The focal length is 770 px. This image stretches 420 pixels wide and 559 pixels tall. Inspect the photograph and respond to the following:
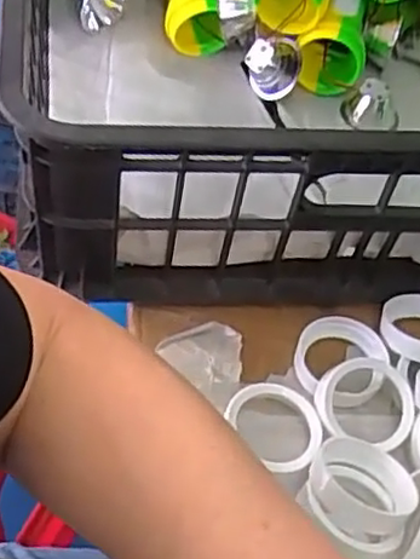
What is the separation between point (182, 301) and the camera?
45.1cm

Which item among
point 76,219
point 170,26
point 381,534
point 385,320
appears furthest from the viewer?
point 170,26

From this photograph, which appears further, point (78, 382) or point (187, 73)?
point (187, 73)

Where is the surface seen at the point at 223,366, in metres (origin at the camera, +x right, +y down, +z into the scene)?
(0.007, 0.049, 0.428)

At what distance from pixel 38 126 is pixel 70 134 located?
15mm

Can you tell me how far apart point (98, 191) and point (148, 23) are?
8.81 inches

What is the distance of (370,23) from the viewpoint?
1.782 ft

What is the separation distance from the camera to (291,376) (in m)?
0.435

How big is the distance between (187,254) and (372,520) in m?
0.180

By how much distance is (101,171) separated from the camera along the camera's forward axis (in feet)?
1.181

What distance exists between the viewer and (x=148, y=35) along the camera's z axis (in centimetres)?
55.1

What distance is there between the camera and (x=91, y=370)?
0.288m

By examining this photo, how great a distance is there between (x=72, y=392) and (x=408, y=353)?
0.222 m

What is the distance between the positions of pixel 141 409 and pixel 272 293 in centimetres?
19.3

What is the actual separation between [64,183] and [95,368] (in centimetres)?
11.8

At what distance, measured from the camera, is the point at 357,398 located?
42.5 cm

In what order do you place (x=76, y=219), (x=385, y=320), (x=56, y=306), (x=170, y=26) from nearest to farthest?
(x=56, y=306), (x=76, y=219), (x=385, y=320), (x=170, y=26)

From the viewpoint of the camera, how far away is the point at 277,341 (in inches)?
17.85

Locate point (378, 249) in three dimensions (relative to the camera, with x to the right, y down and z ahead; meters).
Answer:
(0.097, -0.017, 0.444)

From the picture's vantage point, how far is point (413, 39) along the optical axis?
55.9 cm

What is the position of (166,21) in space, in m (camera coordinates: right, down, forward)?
(-0.030, -0.175, 0.531)

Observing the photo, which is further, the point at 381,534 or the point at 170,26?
the point at 170,26
